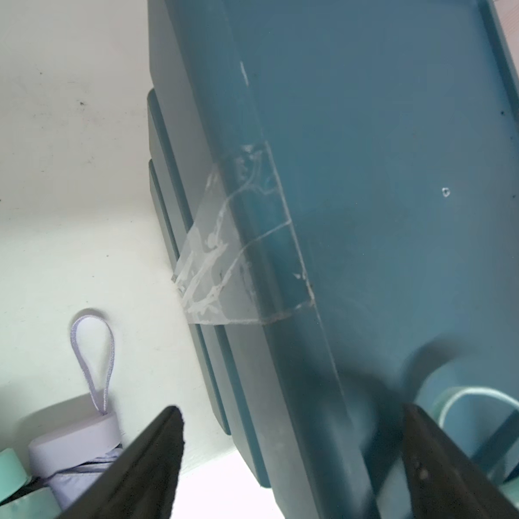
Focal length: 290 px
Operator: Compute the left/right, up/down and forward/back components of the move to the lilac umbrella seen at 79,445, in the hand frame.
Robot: Left 15.8 centimetres, down 12.3 centimetres, forward 6.9 centimetres.
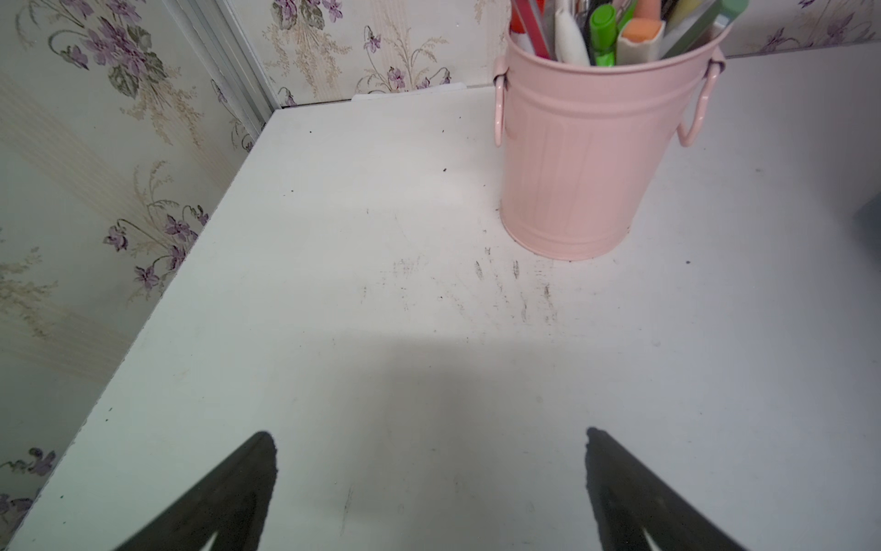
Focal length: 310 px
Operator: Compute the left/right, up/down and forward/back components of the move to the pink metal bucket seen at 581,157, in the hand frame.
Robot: Right 7.2 centimetres, up 6.6 centimetres, forward 9.7 centimetres.
